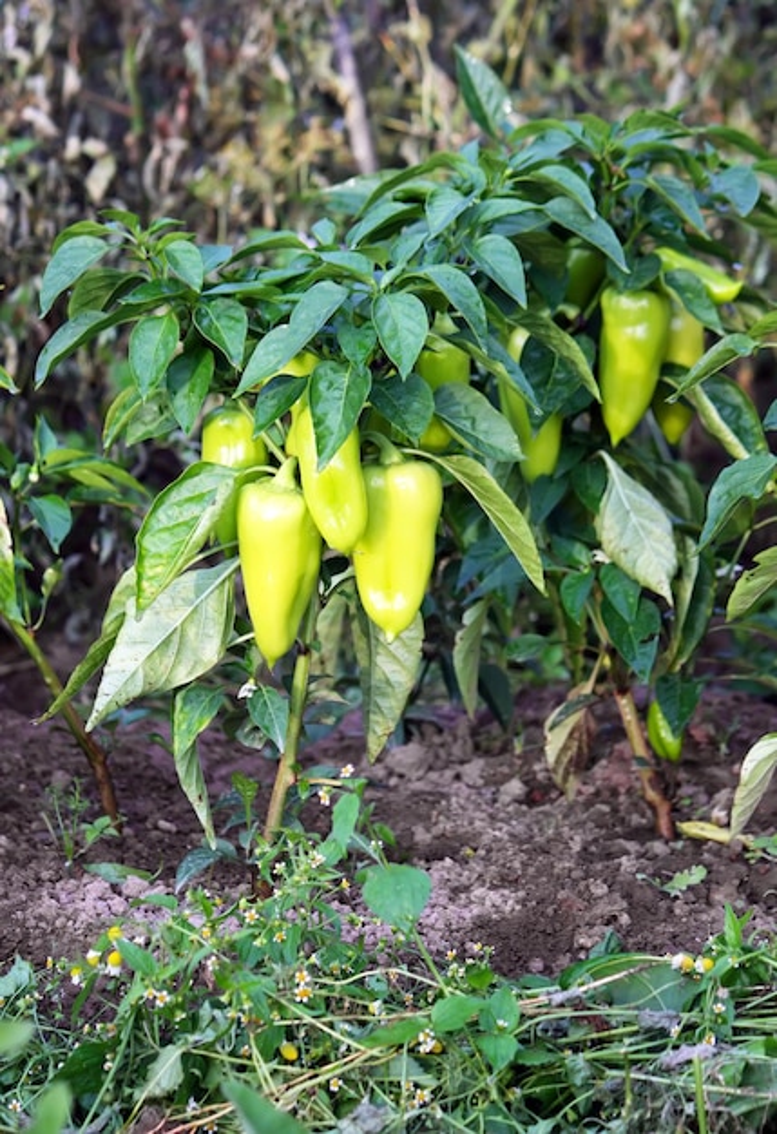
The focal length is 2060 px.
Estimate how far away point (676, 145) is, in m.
1.314
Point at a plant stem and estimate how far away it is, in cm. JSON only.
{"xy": [292, 727], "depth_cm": 124.2}
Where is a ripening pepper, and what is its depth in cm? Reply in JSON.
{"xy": [278, 558], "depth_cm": 115.2}
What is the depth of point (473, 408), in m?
1.202
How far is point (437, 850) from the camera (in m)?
1.369
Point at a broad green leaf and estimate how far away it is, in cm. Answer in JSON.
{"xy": [169, 640], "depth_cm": 119.0}
